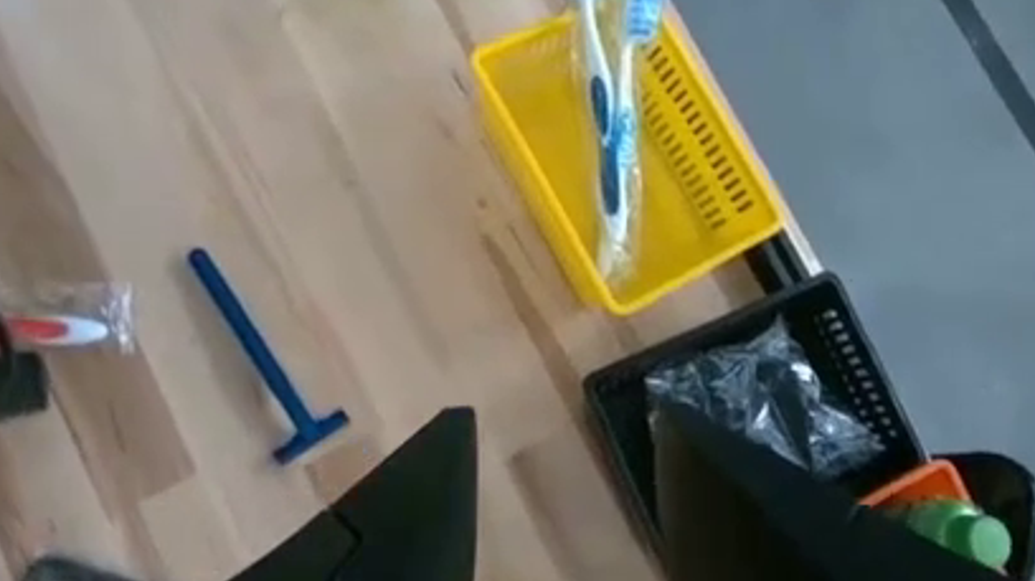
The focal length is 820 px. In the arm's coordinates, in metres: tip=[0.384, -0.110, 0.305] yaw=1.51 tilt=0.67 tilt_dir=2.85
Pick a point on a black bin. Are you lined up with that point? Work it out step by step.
Black bin: pixel (764, 384)
Where the gripper would land, going straight down: (406, 507)
Gap right in the image ≈ 0.178 m
Gap up in the image ≈ 0.063 m
Image right, in the arm's axes = (cos(yaw), sin(yaw)) = (cos(1.51), sin(1.51)) = (0.061, 0.998)
Image up, in the arm's axes = (-sin(yaw), cos(yaw)) = (-0.998, 0.061)
Move = gap right × image right + gap up × image up = 0.178 × (0.061, 0.998) + 0.063 × (-0.998, 0.061) = (-0.052, 0.181) m
New position = tip + move = (0.384, -0.110) + (-0.052, 0.181) = (0.332, 0.071) m
Length of the move = √((-0.052)² + 0.181²) = 0.188 m
Lined up (within 0.02 m)? 0.188 ≥ 0.02, so no
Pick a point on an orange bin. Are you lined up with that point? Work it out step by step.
Orange bin: pixel (942, 501)
Where the gripper would land, going straight down: (406, 507)
Gap right in the image ≈ 0.253 m
Gap up in the image ≈ 0.004 m
Image right, in the arm's axes = (cos(yaw), sin(yaw)) = (cos(1.51), sin(1.51)) = (0.061, 0.998)
Image up, in the arm's axes = (-sin(yaw), cos(yaw)) = (-0.998, 0.061)
Move = gap right × image right + gap up × image up = 0.253 × (0.061, 0.998) + 0.004 × (-0.998, 0.061) = (0.011, 0.253) m
New position = tip + move = (0.384, -0.110) + (0.011, 0.253) = (0.395, 0.143) m
Length of the move = √(0.011² + 0.253²) = 0.253 m
Lined up (within 0.02 m)? 0.253 ≥ 0.02, so no
